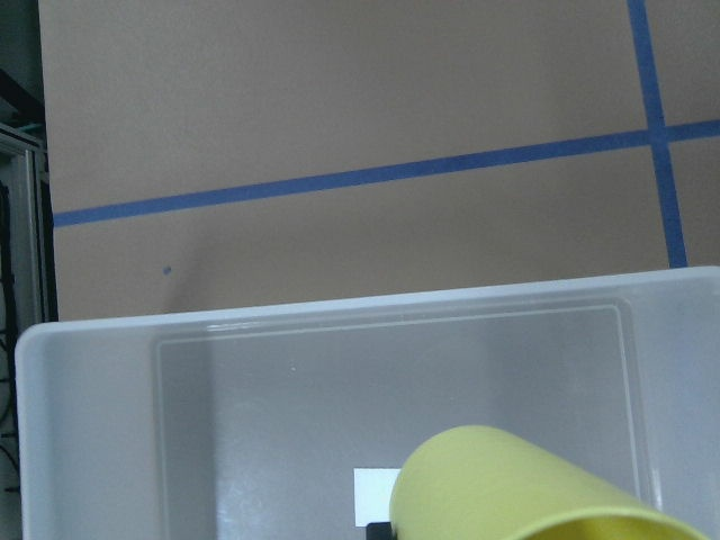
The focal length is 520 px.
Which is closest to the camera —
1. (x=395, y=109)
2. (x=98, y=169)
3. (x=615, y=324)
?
(x=615, y=324)

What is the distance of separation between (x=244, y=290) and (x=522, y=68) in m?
0.225

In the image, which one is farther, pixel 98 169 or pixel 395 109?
pixel 98 169

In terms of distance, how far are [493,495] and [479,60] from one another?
0.279 m

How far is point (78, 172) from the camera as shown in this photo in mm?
361

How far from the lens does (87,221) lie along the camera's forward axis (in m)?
0.358

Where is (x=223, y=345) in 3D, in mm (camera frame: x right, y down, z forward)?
(-89, 47, 340)

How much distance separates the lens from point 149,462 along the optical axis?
1.113 feet

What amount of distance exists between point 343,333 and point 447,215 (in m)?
0.099

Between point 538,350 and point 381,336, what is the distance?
95 millimetres

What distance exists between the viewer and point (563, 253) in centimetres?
31.7

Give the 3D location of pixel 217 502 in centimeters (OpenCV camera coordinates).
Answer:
(-9.1, 14.7, 33.4)

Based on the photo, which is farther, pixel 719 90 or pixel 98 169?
pixel 98 169

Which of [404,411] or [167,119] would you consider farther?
[167,119]

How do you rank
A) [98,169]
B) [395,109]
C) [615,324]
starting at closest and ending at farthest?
[615,324] < [395,109] < [98,169]

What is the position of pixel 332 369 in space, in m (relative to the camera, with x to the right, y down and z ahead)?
(-0.018, 0.061, 0.330)

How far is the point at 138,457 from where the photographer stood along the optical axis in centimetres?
33.6

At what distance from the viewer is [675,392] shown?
0.994 ft

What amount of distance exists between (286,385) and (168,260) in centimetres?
11.5

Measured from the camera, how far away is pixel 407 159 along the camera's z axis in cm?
33.2

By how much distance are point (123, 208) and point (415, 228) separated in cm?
19.8

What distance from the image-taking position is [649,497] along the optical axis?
11.93 inches

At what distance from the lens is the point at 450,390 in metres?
0.320
